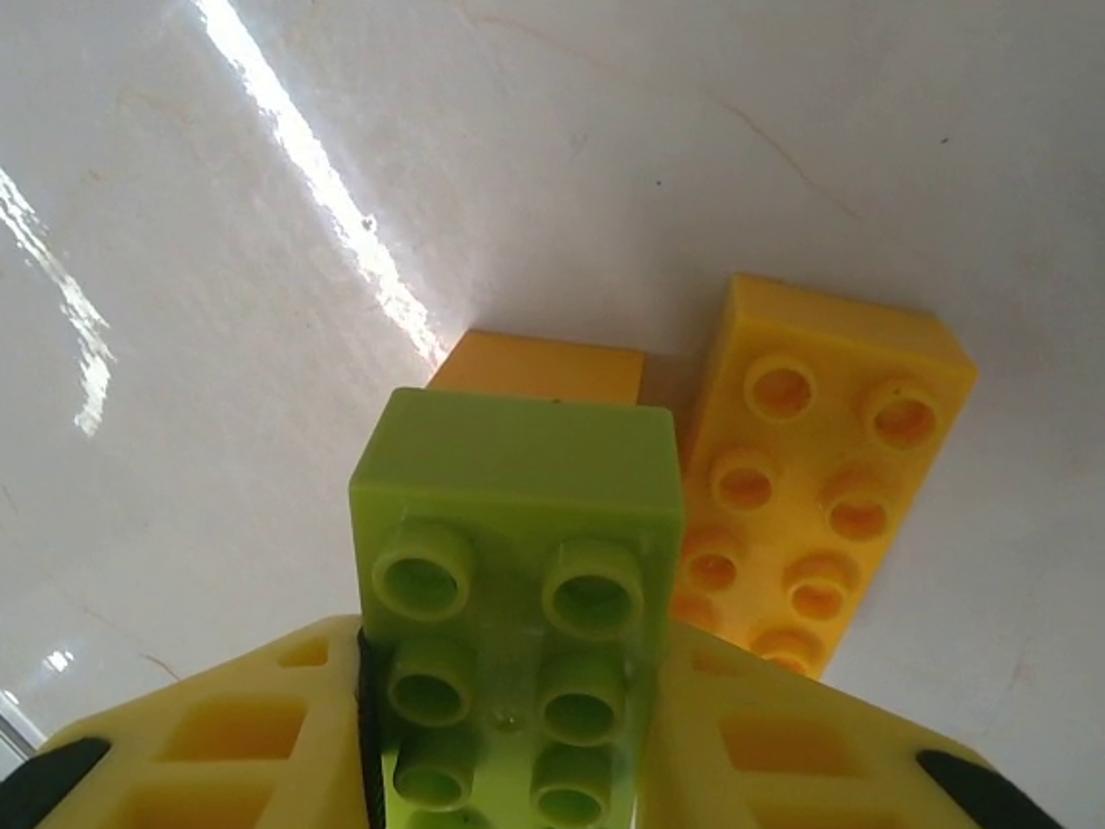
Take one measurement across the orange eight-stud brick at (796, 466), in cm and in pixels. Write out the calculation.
Actual size ~ 3.3 cm
Opposite edges: (693, 423), (906, 513)
Apparent size = sqrt((906 - 693)**2 + (513 - 423)**2) = 231 px
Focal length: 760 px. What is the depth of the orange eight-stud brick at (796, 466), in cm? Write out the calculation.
Depth = focal length * actual size / apparent size = 760 * 3.3 / 231 = 10.9 cm
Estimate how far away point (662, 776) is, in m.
0.063
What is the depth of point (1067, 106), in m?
0.098
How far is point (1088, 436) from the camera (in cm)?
11.6
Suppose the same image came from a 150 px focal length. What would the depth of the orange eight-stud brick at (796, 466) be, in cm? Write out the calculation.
Depth = focal length * actual size / apparent size = 150 * 3.3 / 231 = 2.1 cm
